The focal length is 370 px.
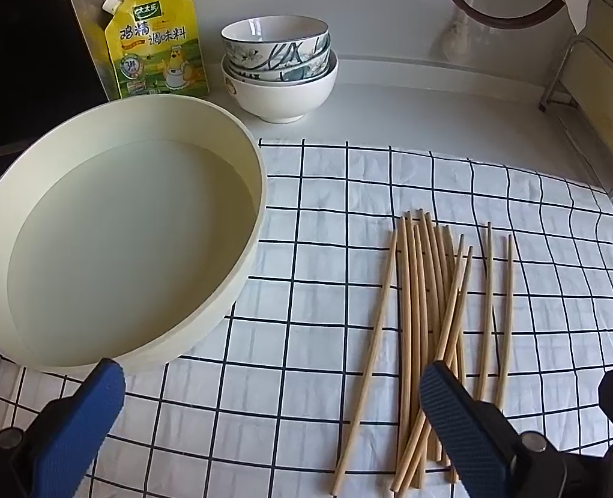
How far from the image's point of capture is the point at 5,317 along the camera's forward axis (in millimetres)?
247

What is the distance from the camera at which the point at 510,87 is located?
0.487 metres

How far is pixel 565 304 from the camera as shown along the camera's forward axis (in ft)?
1.029

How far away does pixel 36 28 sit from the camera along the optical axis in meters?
0.286

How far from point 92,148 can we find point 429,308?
0.392 metres

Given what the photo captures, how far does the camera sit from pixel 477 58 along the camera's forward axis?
45.8 cm

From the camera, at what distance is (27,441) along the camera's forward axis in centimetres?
5.8

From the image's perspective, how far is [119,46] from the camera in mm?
387

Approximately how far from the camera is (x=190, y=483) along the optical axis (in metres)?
0.223

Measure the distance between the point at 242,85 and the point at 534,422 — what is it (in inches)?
17.14

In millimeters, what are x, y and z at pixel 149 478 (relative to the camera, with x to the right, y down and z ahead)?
(-115, 175, 221)

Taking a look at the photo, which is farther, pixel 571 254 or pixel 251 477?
pixel 571 254

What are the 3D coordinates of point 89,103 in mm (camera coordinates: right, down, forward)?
(-280, -196, 397)

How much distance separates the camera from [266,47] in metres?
0.318

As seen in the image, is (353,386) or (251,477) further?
(353,386)

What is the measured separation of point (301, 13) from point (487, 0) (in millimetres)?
258

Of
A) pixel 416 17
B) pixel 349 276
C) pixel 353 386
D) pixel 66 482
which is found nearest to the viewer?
pixel 66 482

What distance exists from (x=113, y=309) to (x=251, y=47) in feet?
0.899

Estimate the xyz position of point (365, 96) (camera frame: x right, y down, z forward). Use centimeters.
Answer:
(8.5, -21.1, 47.8)

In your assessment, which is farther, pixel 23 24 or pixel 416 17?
pixel 416 17

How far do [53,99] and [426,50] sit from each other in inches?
20.57

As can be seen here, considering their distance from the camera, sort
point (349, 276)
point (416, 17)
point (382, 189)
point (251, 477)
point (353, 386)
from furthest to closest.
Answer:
point (416, 17)
point (382, 189)
point (349, 276)
point (353, 386)
point (251, 477)

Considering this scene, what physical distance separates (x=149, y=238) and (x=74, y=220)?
3.71 inches
